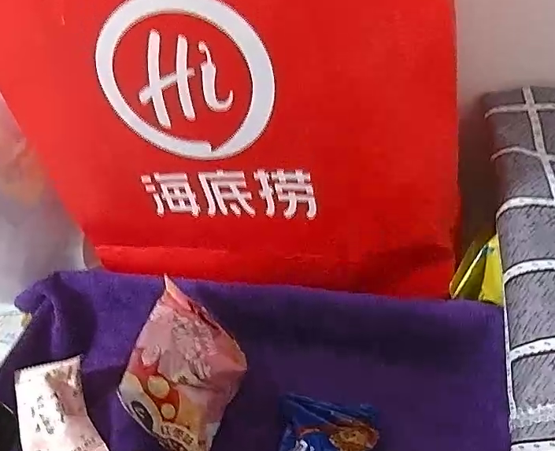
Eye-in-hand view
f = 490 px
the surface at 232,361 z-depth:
209 mm
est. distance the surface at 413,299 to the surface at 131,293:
170 mm
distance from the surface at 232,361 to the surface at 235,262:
78 mm
